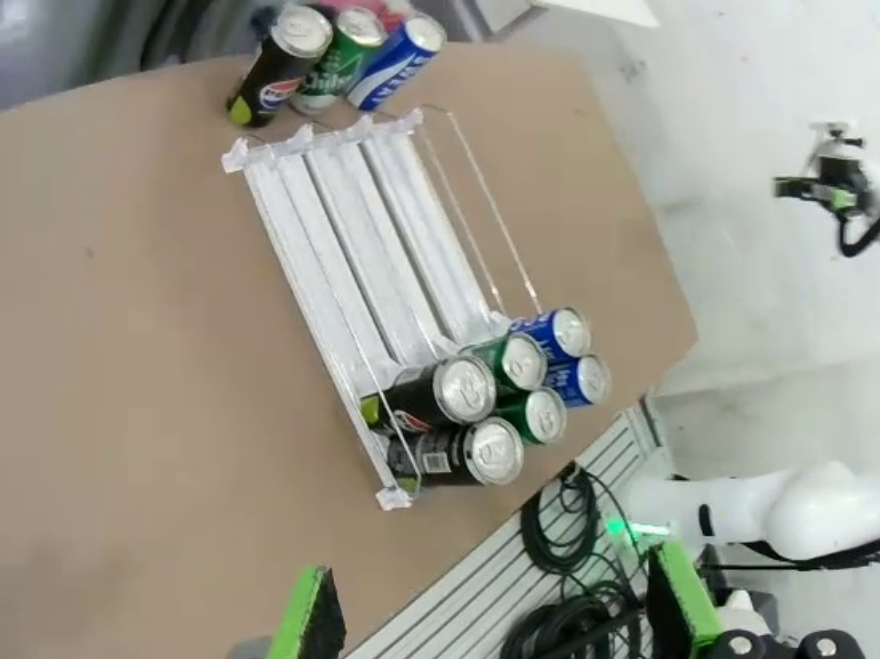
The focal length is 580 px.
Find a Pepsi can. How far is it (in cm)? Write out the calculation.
Pixel: (580, 382)
Edges: (573, 360), (582, 405)
Size in pixels = sqrt((582 - 573)^2 + (405 - 360)^2) = 46 px
True size: about 4.5 cm
Distance from the camera = focal length * true size / size in pixels = 580 * 4.5 / 46 = 56.7 cm
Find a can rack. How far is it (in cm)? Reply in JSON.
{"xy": [371, 251], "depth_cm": 57.6}
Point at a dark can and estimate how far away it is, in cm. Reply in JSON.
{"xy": [299, 35], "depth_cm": 40.1}
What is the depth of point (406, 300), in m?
0.596
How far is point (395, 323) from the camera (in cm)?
58.4
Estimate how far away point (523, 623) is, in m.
0.836
